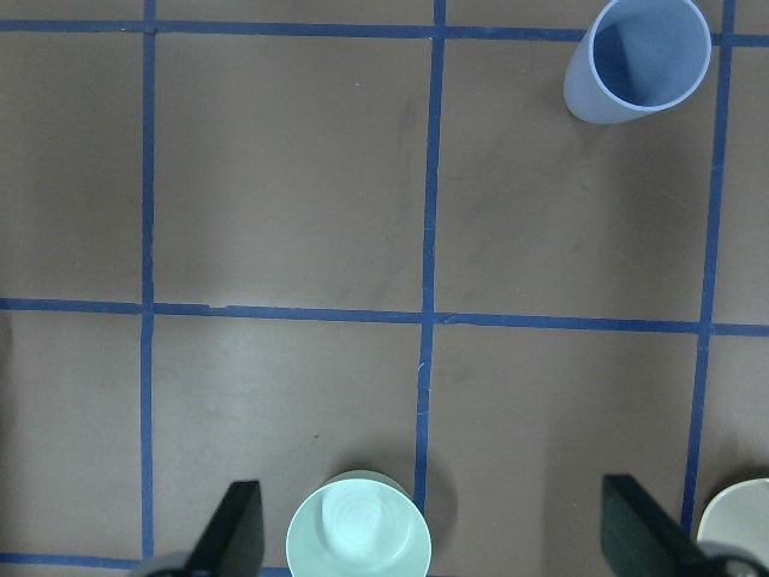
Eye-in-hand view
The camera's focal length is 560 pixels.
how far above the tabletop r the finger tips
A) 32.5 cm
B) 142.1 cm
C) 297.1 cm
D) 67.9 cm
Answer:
A)
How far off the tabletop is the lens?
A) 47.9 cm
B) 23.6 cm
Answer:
A)
